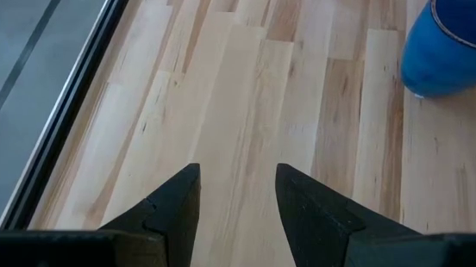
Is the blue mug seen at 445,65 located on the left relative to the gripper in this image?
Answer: no
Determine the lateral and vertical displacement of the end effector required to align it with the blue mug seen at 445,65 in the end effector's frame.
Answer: right: 7.6 inches and up: 0.9 inches
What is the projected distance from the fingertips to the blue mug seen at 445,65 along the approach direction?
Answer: approximately 6.1 inches
